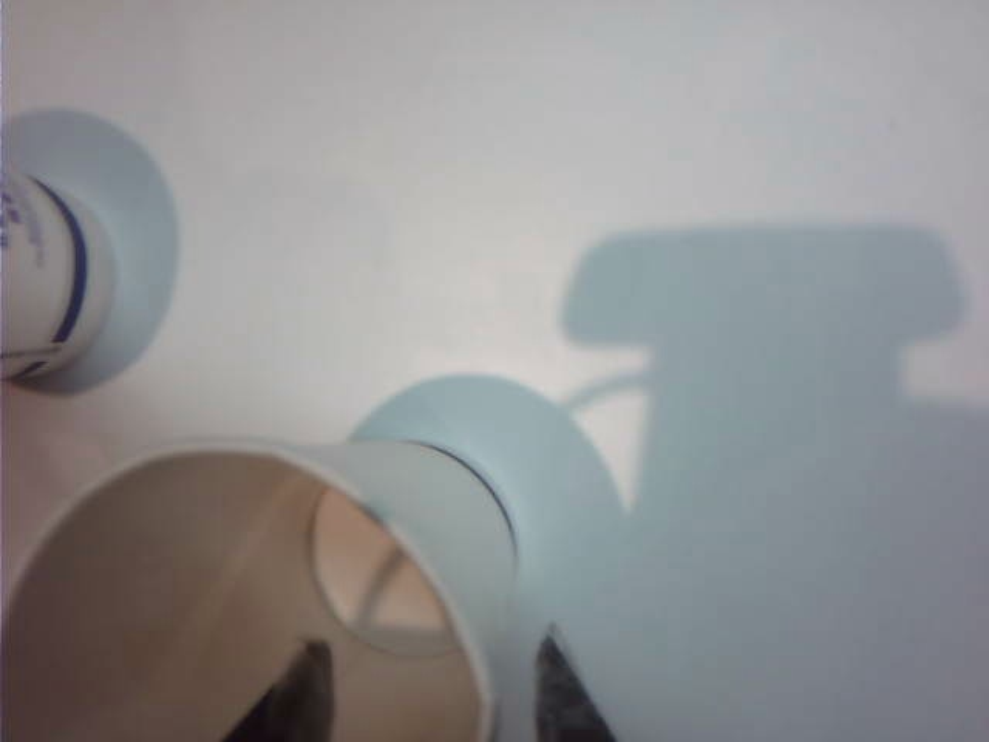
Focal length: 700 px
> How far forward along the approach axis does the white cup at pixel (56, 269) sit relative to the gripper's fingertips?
8.9cm
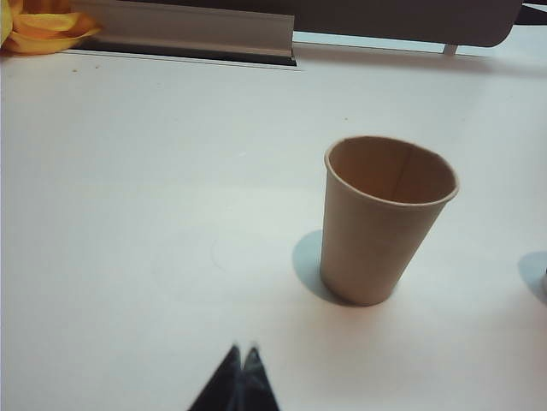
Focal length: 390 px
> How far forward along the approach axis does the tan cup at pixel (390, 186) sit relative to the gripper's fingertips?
17.1cm
